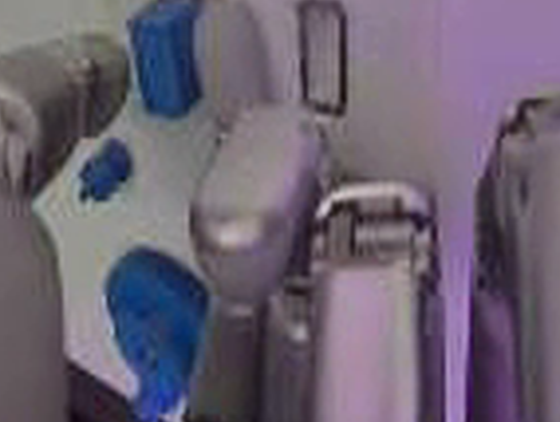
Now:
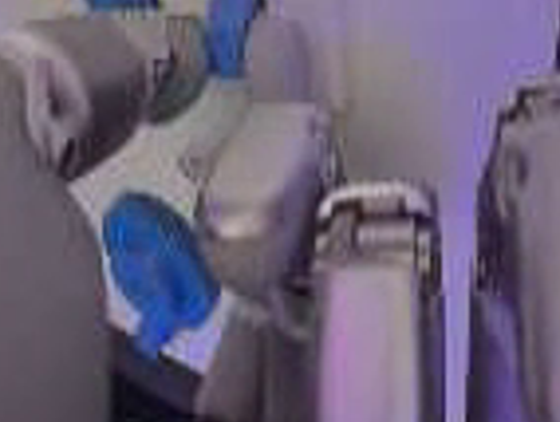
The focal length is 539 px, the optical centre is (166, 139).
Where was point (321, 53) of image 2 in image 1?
[404, 124]
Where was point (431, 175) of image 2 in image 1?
hidden
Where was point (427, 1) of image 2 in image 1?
[530, 79]
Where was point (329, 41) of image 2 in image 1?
[415, 112]
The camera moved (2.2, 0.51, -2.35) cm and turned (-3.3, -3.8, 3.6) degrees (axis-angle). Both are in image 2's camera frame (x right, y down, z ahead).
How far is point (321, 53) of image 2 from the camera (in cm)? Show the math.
Same point in image 1: (404, 124)
Lens distortion: too large to triangulate
Depth by eye ≈ 13.8 cm
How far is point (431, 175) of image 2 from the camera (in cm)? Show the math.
Same point in image 1: hidden, so can't triangulate
Depth by eye ≈ 14.1 cm
